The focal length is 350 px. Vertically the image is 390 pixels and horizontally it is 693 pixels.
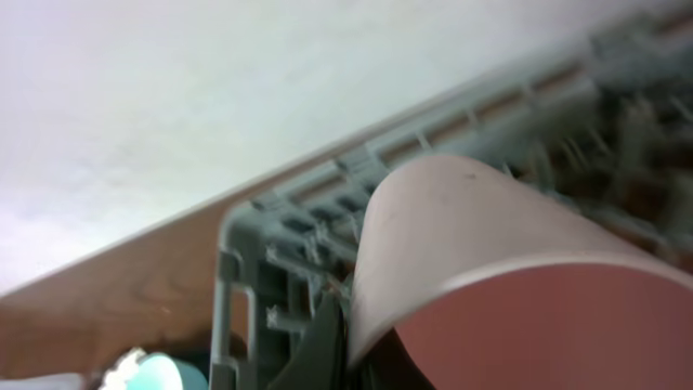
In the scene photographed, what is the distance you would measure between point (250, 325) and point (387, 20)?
292 mm

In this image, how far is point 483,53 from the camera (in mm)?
330

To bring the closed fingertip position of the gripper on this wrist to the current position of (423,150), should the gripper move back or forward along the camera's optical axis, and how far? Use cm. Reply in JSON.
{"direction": "forward", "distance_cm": 18.9}

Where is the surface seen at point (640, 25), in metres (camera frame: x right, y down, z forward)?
(0.182, -0.103, 0.213)

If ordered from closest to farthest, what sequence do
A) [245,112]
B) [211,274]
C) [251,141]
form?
[245,112]
[251,141]
[211,274]

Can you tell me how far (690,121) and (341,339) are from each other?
0.976 feet

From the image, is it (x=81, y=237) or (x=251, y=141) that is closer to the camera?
(x=251, y=141)

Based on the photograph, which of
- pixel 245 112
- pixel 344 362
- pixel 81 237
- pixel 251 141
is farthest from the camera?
pixel 81 237

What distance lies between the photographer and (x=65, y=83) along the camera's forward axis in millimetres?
336

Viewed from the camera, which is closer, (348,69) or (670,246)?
(670,246)

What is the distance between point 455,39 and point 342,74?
10.8cm

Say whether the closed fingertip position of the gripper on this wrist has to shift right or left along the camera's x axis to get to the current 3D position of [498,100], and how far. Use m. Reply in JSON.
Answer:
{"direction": "right", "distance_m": 0.109}

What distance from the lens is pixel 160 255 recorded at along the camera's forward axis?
0.56 metres

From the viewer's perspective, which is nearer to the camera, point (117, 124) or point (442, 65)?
point (442, 65)

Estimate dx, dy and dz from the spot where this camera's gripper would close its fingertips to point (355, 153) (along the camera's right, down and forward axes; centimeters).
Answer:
(1.0, -6.7, 18.8)

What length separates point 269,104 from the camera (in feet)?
1.23

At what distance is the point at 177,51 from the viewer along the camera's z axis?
31.4 centimetres

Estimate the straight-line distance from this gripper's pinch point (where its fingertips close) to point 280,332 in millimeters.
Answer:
274

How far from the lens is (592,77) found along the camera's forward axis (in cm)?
23.4

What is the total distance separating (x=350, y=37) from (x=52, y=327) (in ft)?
2.56

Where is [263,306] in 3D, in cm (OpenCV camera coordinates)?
(-7.6, 10.7, 33.5)

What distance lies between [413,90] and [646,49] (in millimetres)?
188

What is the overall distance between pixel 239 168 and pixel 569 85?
1.232 ft

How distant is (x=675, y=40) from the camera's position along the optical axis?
0.22m

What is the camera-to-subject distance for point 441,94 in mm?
373

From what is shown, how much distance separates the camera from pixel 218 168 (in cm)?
46.7

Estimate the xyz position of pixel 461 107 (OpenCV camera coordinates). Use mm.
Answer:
(84, -61, 250)
